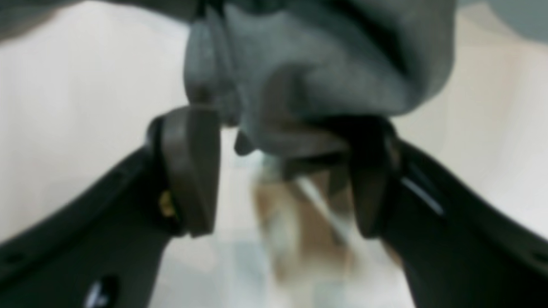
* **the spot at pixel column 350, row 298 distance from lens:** 11.7cm
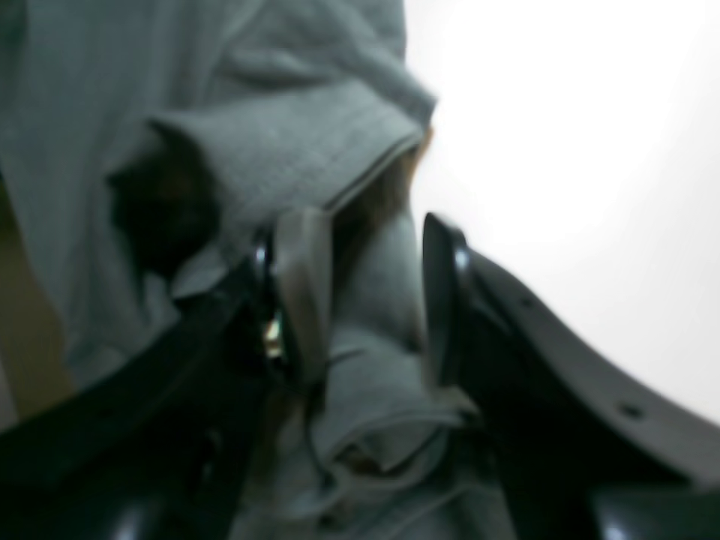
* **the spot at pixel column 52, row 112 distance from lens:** 19.3cm
